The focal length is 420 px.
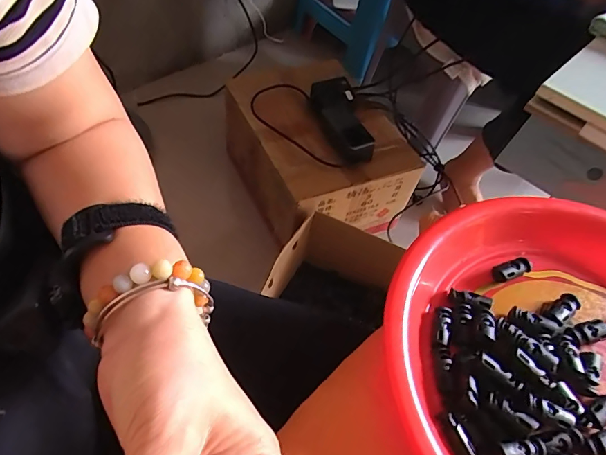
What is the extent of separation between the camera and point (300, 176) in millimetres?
759

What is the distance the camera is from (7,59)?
7.50 inches

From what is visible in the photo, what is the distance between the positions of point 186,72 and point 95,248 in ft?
3.796

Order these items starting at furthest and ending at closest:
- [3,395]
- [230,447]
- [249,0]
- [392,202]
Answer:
[249,0]
[392,202]
[3,395]
[230,447]

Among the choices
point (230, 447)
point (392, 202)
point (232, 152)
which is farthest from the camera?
point (232, 152)

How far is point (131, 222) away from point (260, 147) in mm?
607

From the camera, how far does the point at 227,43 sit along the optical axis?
126.5cm

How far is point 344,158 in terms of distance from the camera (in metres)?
0.788

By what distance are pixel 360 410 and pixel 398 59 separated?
99.3cm

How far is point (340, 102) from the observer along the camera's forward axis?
2.876 feet

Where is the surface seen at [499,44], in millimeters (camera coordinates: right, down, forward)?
(404, -377, 913)

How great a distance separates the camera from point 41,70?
0.210 m

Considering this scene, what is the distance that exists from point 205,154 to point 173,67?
0.964 feet

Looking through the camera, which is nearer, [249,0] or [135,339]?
[135,339]

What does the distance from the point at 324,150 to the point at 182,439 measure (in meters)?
0.696

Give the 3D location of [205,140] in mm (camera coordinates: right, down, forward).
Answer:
(-281, -248, 1192)

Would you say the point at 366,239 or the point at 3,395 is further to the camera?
the point at 366,239

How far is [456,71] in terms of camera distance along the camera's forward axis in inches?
34.75

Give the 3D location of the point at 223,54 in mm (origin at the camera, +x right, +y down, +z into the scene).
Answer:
(-245, -527, 1283)

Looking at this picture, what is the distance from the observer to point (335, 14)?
1.275 metres

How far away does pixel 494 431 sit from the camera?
0.236m

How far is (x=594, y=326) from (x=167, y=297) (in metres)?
0.275

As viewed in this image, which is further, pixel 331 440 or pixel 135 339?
pixel 331 440
